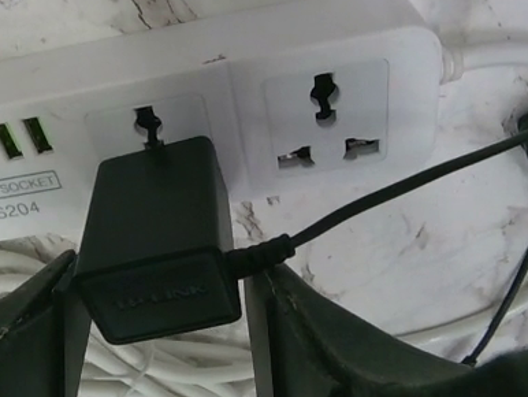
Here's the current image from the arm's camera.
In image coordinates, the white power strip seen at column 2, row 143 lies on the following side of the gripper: left.
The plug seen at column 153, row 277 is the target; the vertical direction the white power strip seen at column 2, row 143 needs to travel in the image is down.
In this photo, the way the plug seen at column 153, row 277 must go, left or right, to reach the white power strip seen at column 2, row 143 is left.
